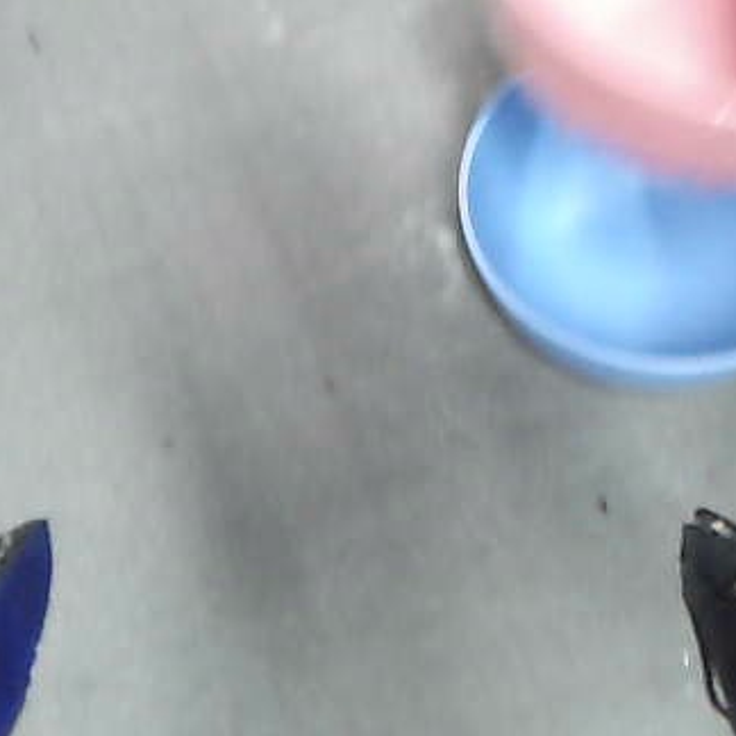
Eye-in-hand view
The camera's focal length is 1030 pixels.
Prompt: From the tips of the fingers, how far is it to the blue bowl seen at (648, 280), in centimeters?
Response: 32.7 cm

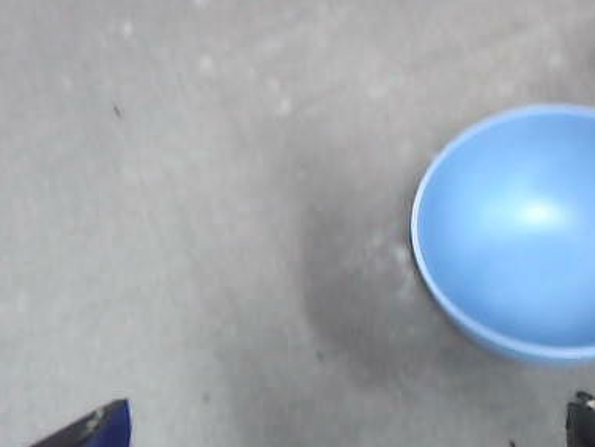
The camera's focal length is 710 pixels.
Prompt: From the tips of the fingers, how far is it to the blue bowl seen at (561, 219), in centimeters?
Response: 34.1 cm

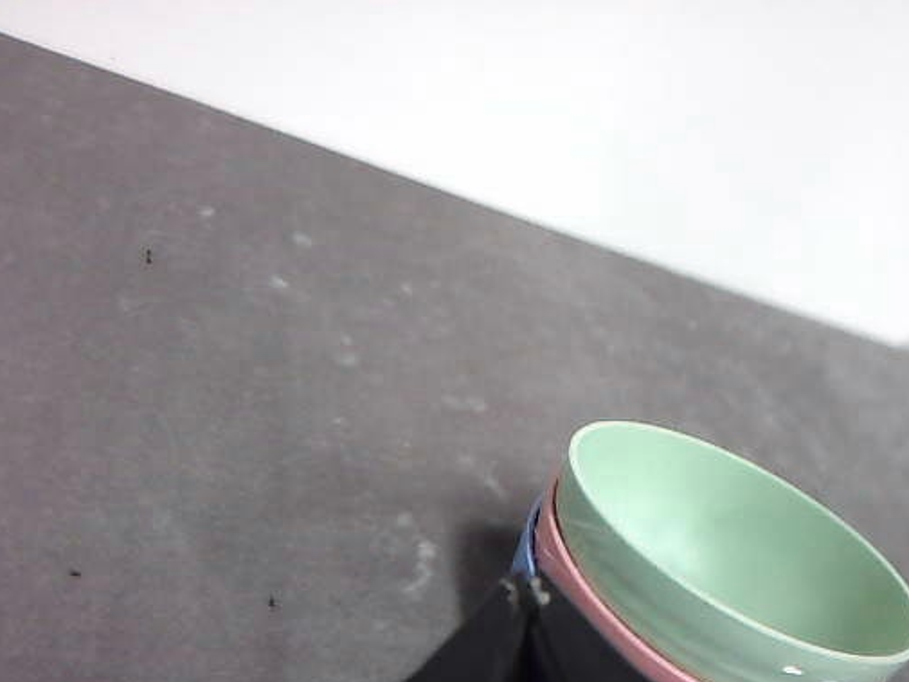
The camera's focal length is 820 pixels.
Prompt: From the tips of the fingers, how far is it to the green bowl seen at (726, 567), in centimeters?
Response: 28.5 cm

